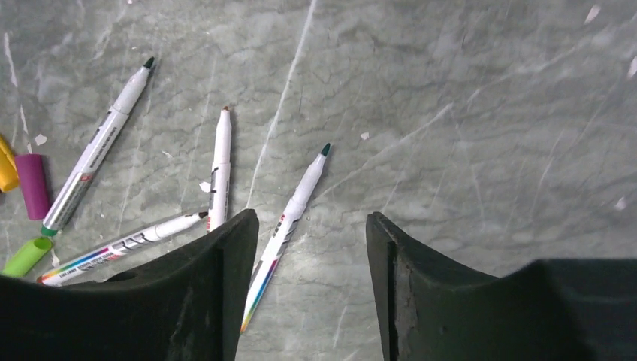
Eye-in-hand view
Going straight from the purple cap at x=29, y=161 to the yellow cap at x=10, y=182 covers 20 mm.
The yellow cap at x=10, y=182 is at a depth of 202 mm.
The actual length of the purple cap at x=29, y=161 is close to 41 mm.
